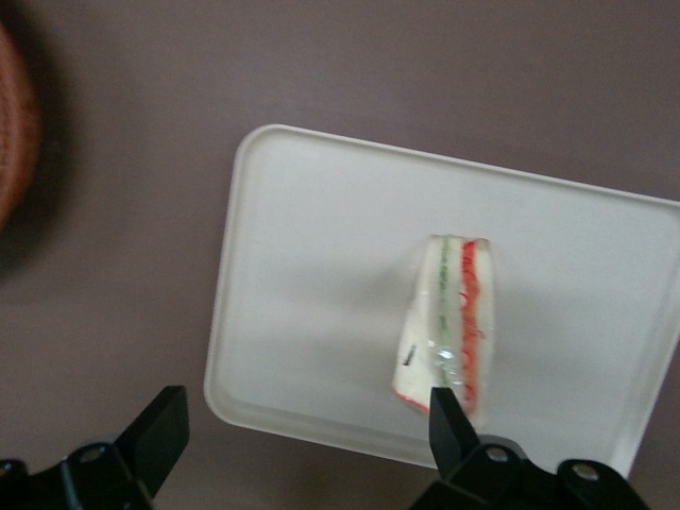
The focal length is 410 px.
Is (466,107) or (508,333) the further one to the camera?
(508,333)

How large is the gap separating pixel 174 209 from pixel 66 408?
22.5 cm

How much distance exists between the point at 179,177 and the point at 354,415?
0.258m

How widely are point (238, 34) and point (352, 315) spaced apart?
244 mm

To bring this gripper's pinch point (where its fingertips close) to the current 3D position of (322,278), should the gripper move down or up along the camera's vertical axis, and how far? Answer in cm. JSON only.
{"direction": "up", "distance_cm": 3.7}

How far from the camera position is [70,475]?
0.319 ft

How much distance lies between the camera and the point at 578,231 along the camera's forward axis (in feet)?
1.068

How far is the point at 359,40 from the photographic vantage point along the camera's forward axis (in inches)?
12.49

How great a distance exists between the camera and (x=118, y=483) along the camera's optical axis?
91mm

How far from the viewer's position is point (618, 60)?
0.305 meters

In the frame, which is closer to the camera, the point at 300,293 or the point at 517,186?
the point at 517,186

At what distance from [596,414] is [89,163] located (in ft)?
1.583

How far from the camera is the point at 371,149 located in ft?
1.079

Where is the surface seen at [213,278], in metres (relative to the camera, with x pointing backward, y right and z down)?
(-0.359, -0.113, 0.016)

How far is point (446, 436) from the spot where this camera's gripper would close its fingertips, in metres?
0.059

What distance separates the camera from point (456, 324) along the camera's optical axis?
0.974ft

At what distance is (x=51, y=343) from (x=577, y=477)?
1.427 ft

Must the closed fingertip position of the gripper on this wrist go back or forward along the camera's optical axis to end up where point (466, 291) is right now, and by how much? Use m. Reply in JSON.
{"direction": "forward", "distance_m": 0.139}

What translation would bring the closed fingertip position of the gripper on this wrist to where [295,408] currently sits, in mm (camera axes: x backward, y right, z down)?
(-210, -31, 82)

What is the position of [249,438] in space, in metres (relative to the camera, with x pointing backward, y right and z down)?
(-0.383, -0.088, 0.166)

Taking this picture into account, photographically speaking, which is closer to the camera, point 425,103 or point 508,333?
point 425,103

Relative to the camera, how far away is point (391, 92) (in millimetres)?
322

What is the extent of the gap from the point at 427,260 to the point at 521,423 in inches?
6.69

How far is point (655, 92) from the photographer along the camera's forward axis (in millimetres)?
306

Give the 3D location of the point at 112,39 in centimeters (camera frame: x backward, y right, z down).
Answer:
(-33.0, -18.6, -17.8)
